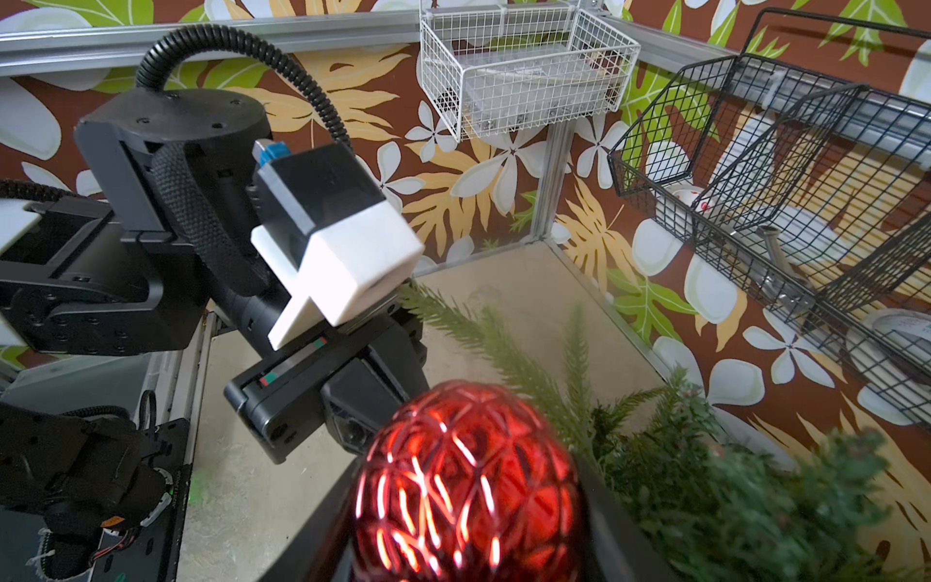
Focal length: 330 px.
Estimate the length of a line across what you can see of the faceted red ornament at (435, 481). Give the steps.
Physical size ~ 4.7 cm
Edge pixels: (358, 481), (577, 481)
Size in pixels = 577 - 358 = 219 px
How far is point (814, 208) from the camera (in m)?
0.34
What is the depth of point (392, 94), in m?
0.51
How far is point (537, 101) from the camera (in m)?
0.43
